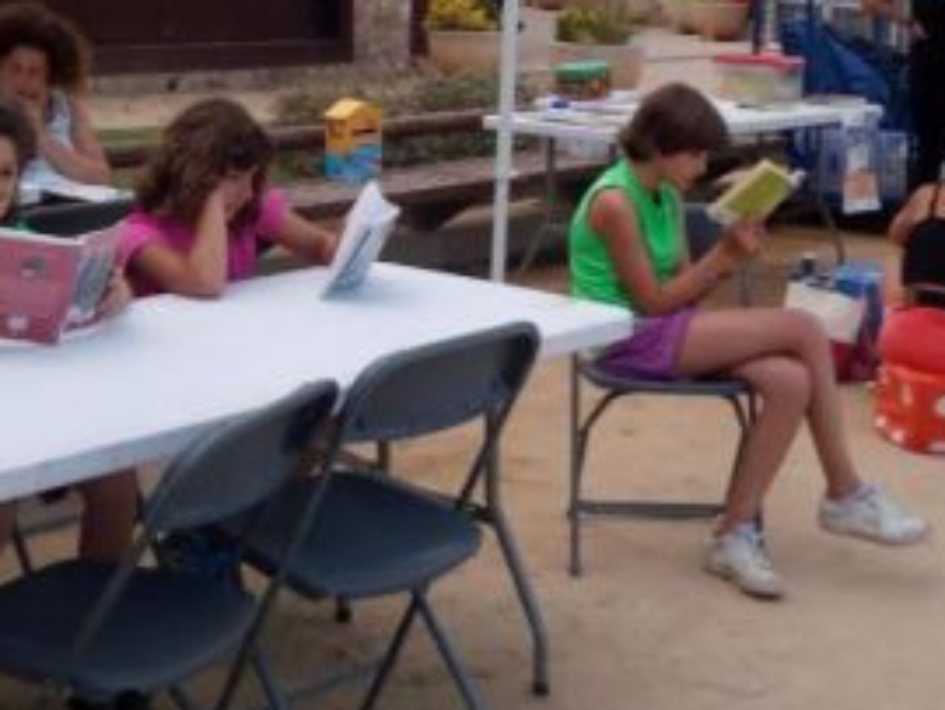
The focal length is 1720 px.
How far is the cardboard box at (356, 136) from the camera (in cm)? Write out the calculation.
Opposite edges: (353, 97), (353, 184)
Actual size ~ 34.6 cm
Size in the image = 184 - 97 = 87 px
Distance from the camera = focal length * actual size / size in the image = 1720 * 34.6 / 87 = 684.0 cm
